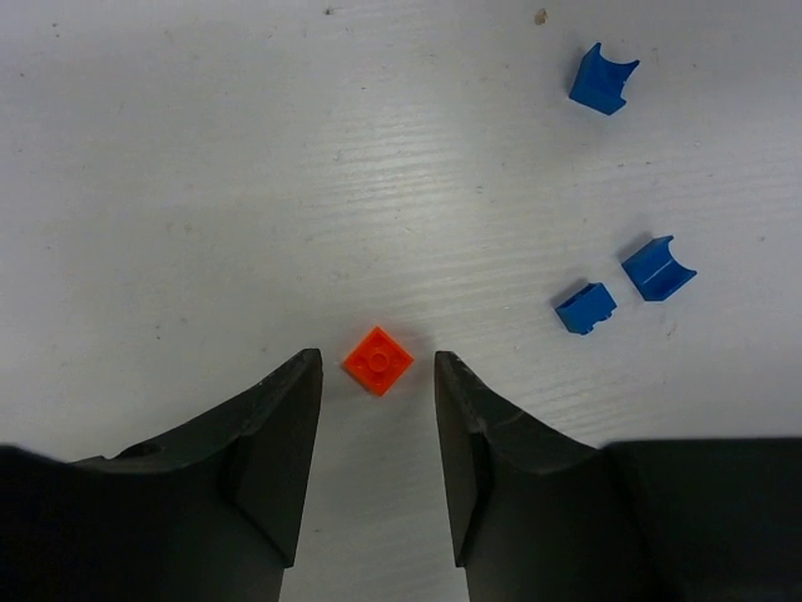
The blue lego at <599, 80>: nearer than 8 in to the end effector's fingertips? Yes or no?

Yes

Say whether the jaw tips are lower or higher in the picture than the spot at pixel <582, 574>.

Higher

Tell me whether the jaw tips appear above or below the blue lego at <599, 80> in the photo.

Below

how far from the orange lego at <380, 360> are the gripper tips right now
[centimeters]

0.5

